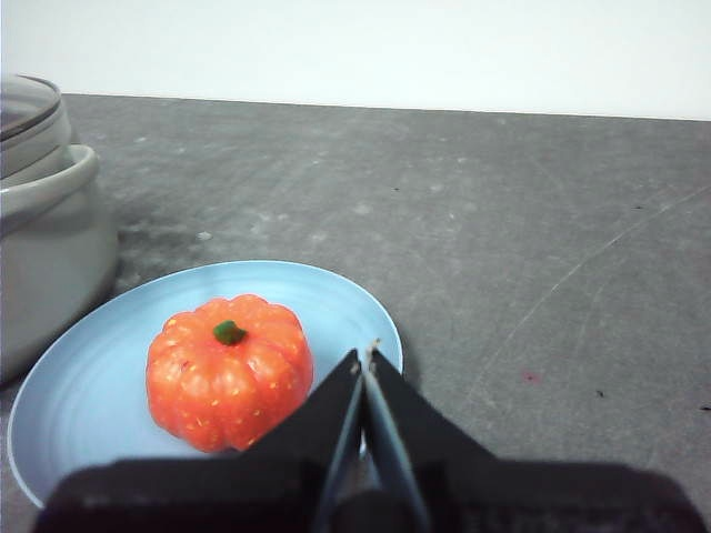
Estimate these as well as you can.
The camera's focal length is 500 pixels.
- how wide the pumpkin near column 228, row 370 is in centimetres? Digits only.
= 7.7
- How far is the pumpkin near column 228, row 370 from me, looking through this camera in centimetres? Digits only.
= 22.4
